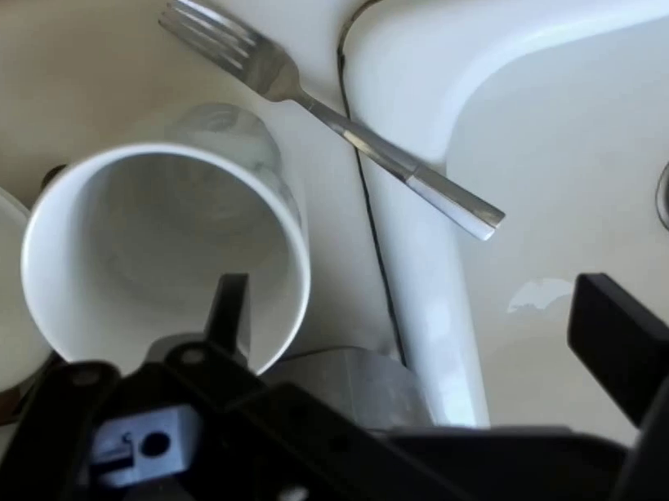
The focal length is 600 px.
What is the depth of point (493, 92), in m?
0.492
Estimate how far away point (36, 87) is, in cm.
31.9
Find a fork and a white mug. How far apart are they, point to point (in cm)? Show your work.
Fork: at (213, 33), depth ≈ 30.4 cm
White mug: at (173, 212), depth ≈ 32.4 cm
Difference in the image plane ≈ 9.4 cm
Depth difference = 32.4 - 30.4 = 2.0 cm
Straight-line distance = sqrt(difference in the image plane^2 + depth difference^2) = sqrt(9.4^2 + 2.0^2) = 9.6 cm
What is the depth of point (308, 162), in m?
0.332
